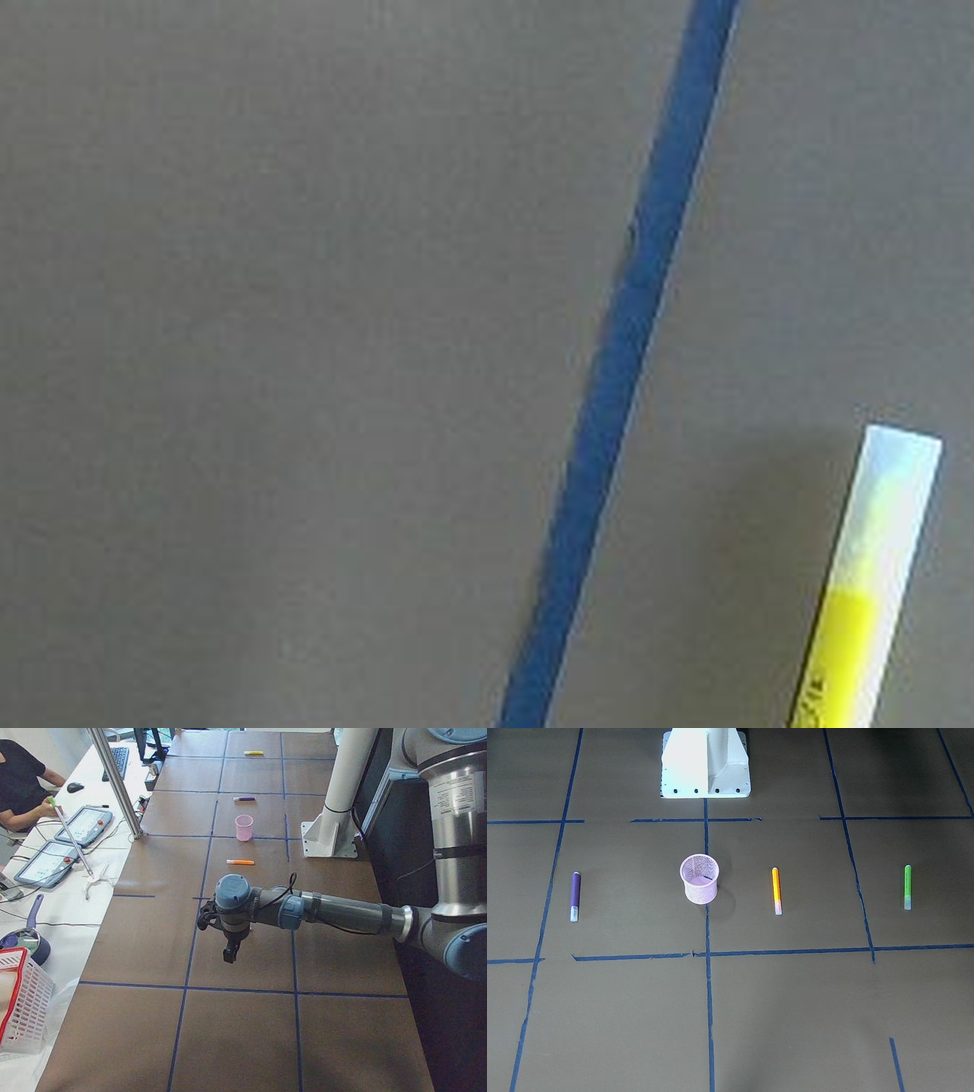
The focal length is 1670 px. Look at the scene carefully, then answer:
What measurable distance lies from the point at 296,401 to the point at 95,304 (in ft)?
0.164

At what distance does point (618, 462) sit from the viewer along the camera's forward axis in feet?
1.202

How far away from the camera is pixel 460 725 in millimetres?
364

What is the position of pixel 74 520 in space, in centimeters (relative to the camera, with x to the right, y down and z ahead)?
(-9.2, 3.5, 36.3)

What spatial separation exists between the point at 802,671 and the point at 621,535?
0.157 feet

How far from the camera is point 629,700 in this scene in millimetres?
365

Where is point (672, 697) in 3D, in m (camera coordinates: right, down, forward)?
(0.040, 0.073, 0.366)

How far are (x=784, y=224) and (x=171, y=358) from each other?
0.448 feet

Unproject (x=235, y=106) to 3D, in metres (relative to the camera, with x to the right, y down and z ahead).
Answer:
(-0.055, -0.057, 0.366)

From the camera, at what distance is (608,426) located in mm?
366

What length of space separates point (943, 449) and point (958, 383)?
14mm

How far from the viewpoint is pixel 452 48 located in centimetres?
36.7

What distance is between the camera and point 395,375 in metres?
0.366

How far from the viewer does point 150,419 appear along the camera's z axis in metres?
0.364

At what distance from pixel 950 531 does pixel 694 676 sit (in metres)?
0.063

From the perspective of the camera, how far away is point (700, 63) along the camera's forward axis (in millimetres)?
369

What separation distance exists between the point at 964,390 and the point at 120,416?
0.183 meters

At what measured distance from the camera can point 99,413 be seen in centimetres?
36.4
